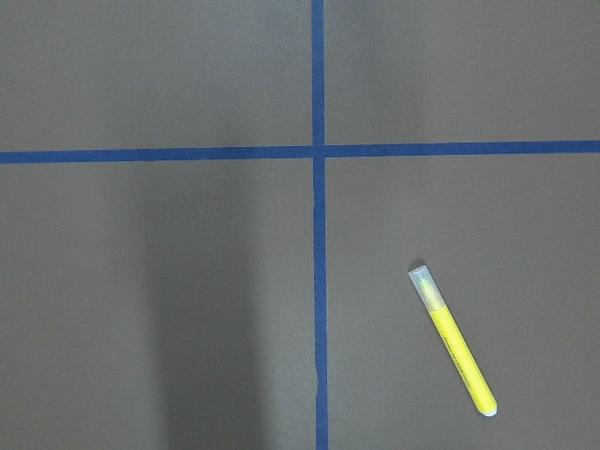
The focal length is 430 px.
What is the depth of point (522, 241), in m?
0.36
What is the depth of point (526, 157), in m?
0.36
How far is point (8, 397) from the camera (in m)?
0.37
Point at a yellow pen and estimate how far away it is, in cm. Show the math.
Pixel: (452, 352)
Edge pixels: (415, 265), (491, 415)
Size in the image = sqrt((491 - 415)**2 + (415 - 265)**2) = 168 px
Real size ~ 13.8 cm
Distance = focal length * real size / size in the image = 430 * 13.8 / 168 = 35.3 cm
